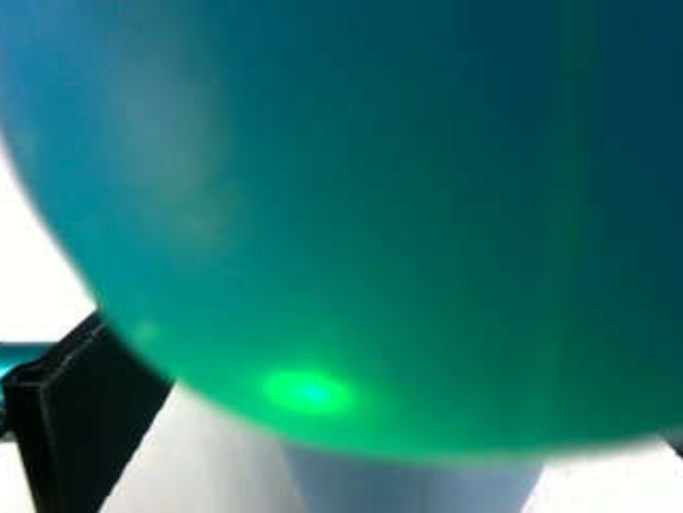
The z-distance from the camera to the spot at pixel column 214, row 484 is 149 mm.
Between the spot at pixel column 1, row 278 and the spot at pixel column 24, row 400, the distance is 186 mm.
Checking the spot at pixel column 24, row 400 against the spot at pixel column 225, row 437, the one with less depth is the spot at pixel column 24, row 400.
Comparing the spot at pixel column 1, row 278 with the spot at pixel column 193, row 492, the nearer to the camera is the spot at pixel column 193, row 492.
